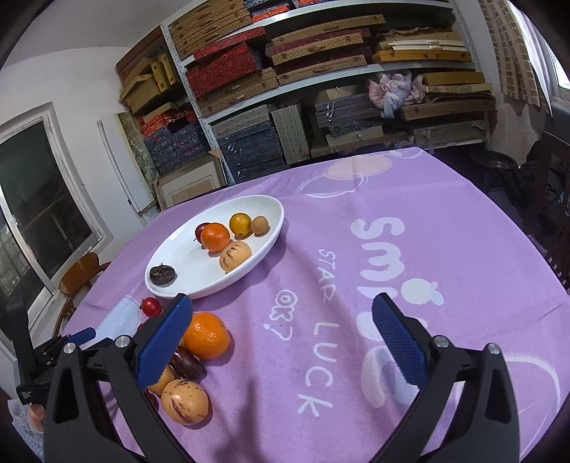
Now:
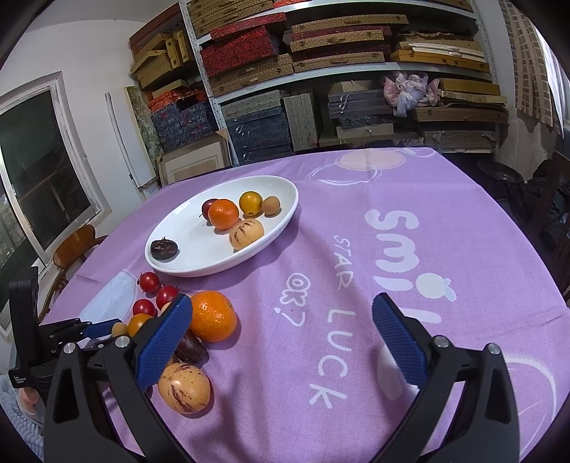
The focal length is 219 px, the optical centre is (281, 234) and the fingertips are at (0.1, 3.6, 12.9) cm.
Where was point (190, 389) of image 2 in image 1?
[188, 402]
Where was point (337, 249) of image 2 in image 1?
[321, 263]
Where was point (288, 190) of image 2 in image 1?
[274, 208]
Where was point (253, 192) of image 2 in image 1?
[241, 214]
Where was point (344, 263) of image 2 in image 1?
[327, 277]
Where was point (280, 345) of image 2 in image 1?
[269, 358]
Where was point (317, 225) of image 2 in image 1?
[303, 241]
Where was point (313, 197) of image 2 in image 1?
[302, 211]
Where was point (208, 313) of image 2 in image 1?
[201, 333]
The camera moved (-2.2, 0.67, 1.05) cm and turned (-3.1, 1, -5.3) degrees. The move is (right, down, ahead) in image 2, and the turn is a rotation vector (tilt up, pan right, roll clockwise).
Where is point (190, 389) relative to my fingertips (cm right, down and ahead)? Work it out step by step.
Same point in image 1: (188, 402)
Lens distortion: too large to triangulate
Depth ≈ 12.1 cm
Right of the camera ≈ -6.7 cm
Down from the camera ≈ 11.5 cm
From the fingertips = (right, down, depth) − fingertips = (-6.7, 11.5, 12.1) − (0.1, 3.6, 12.9) = (-6.8, 7.9, -0.8) cm
Between the fingers? no
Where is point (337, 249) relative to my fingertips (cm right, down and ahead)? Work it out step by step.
Same point in image 1: (321, 263)
Lens distortion: small
Corrected for the turn = (321, 263) rotated by (3.1, -1, 5.3) degrees = (315, 254)
Shift in x = 315 − 337 = -22 px
Pixels from centre = 315 − 281 = 34 px
Depth = (focal length × move right − pixels from centre × move ahead) ÷ shift = (219 × (-2.2) − 34 × 1.05) ÷ (-22) = (-481.8 − 35.7) ÷ (-22) = -517.5 ÷ (-22) = 23.5 cm
Right of the camera = (x − centre x) × depth ÷ focal length = (337 − 281) × 23.5 ÷ 219 = 6.0 cm
Down from the camera = (y − centre y) × depth ÷ focal length = (249 − 234) × 23.5 ÷ 219 = 1.6 cm
From the fingertips = (right, down, depth) − fingertips = (6.0, 1.6, 23.5) − (0.1, 3.6, 12.9) = (5.9, -2.0, 10.6) cm
Between the fingers? no
